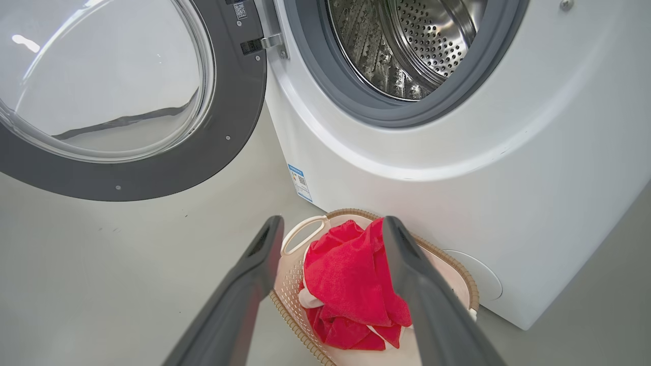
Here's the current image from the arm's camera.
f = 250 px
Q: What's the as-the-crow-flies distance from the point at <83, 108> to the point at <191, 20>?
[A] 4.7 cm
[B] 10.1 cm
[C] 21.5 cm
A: [C]
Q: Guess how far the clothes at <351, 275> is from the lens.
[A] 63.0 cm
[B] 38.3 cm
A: [B]
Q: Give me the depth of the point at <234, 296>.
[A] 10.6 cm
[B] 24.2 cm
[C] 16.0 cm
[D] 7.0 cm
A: [D]
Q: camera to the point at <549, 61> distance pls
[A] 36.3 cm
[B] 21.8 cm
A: [B]
